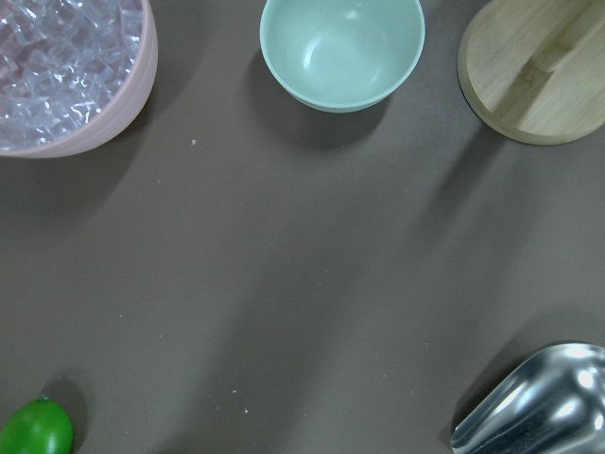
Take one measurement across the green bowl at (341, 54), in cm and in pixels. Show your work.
Real size ≈ 12.5 cm
Edge pixels: (264, 56), (419, 56)
Apparent size = 419 - 264 = 155 px
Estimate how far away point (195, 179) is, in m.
0.405
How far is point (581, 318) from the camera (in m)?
0.369
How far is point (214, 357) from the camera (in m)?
0.384
